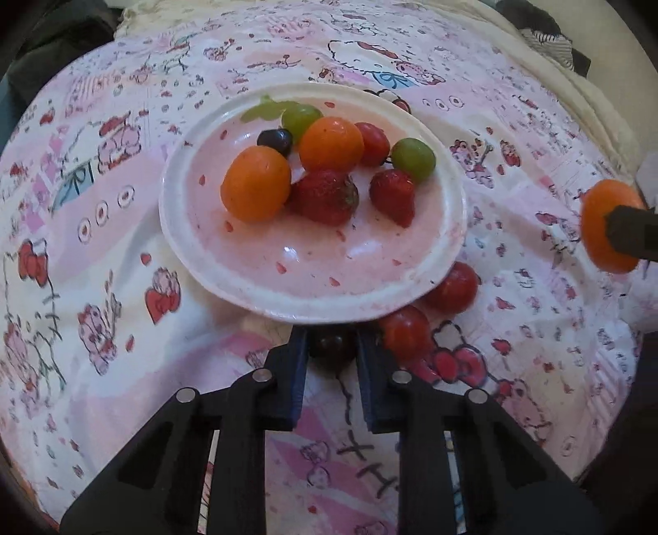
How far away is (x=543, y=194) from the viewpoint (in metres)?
0.183

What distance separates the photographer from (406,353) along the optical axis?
107mm

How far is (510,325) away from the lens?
13.2cm

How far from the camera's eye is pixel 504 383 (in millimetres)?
111

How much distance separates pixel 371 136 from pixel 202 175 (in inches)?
4.68

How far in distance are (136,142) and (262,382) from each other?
19.4cm

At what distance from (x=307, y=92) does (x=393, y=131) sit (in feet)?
0.265

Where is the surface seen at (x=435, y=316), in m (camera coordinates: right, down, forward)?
(0.062, 0.031, 0.137)

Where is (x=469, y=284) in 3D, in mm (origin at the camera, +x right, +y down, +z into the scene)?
(76, 11, 123)

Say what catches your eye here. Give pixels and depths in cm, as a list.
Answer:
- white plate [198, 255]: 11.1 cm
- dark grape [332, 345]: 10.9 cm

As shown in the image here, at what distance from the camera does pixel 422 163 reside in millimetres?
152

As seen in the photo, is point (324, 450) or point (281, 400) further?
point (324, 450)

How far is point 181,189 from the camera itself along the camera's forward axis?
0.128 m

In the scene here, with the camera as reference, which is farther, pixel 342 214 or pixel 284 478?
pixel 342 214

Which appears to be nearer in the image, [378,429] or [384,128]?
[378,429]

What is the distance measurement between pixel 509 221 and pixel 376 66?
8.57 inches

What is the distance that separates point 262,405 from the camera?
68 millimetres

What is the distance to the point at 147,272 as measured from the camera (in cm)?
11.6
